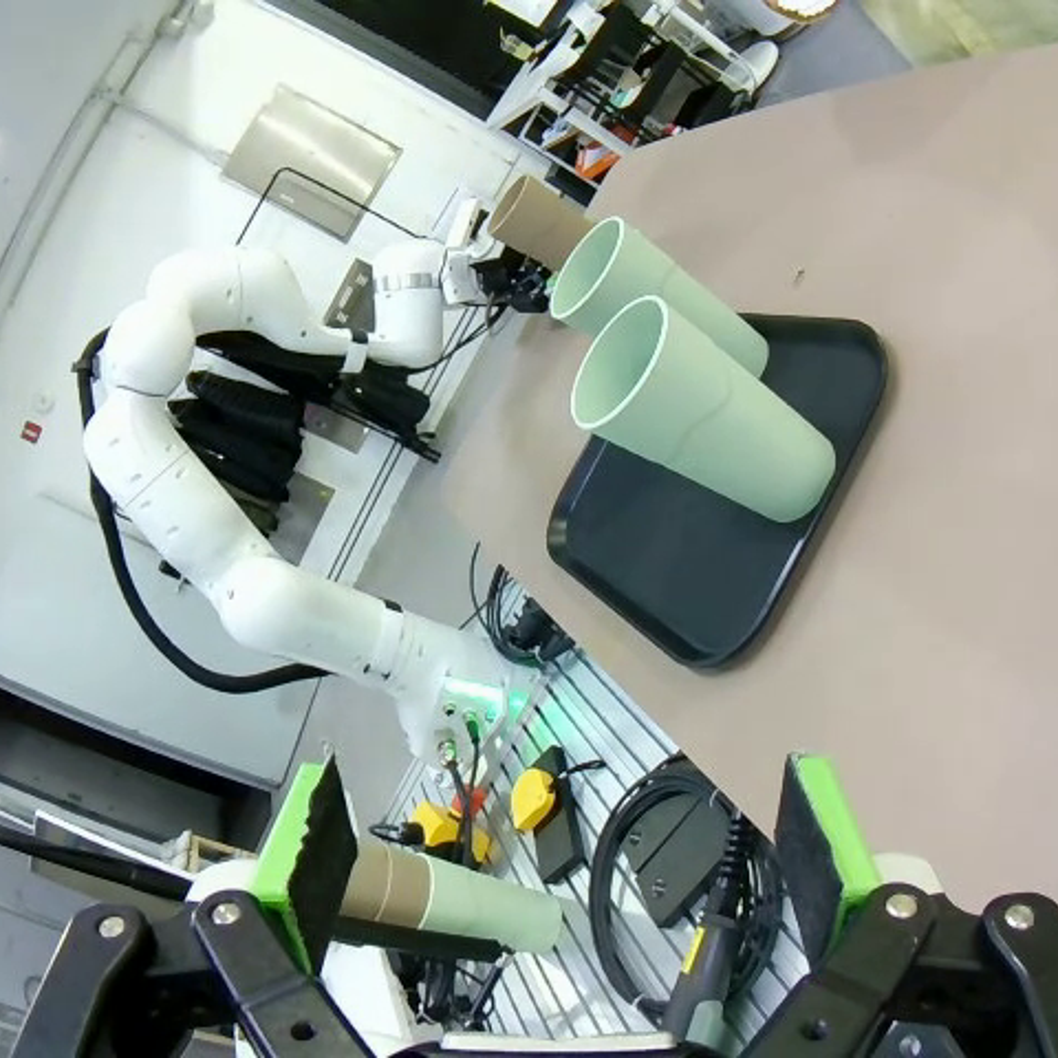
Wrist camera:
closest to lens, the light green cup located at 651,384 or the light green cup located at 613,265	The light green cup located at 651,384
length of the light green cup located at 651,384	17.2 cm
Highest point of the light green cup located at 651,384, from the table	16.3 cm
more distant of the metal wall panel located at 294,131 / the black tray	The metal wall panel
